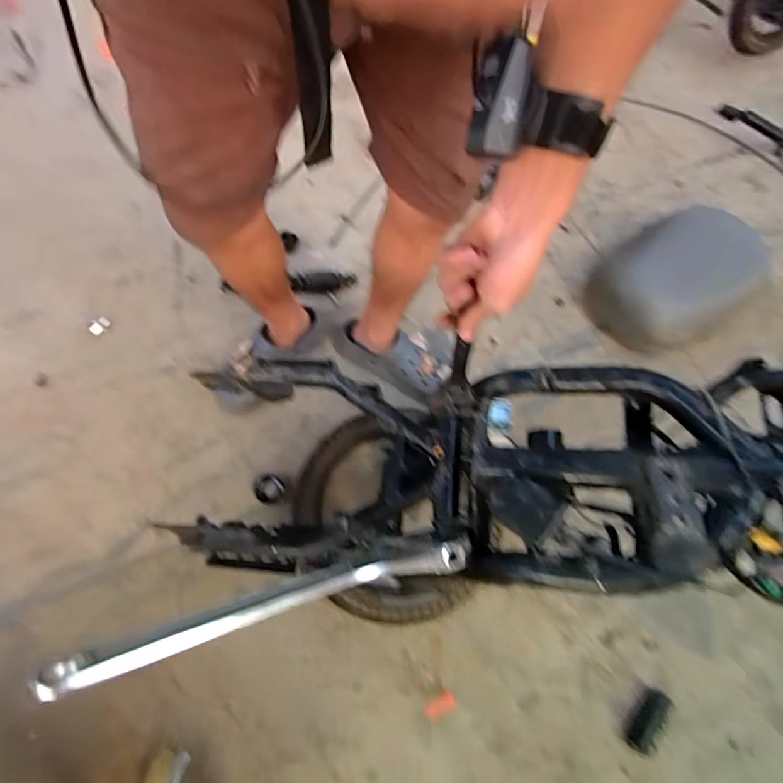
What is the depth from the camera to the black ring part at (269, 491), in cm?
85.9
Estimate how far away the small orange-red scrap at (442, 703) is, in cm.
76.7
